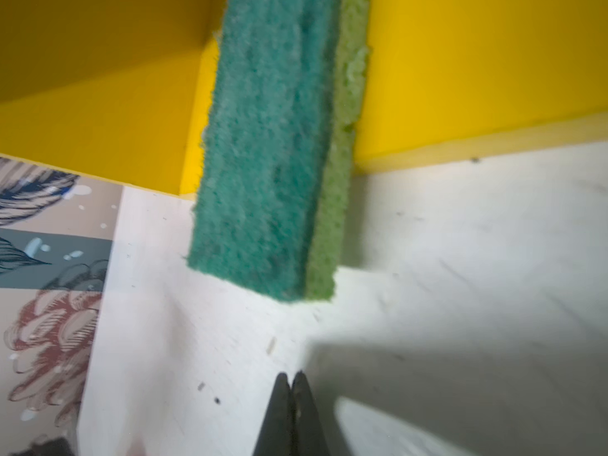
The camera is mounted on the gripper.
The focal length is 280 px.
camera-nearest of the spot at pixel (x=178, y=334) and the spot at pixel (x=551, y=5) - the spot at pixel (x=551, y=5)
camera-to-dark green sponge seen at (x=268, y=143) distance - 9cm
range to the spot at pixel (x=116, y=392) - 29cm
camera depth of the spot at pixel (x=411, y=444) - 7cm
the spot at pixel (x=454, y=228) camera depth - 7cm
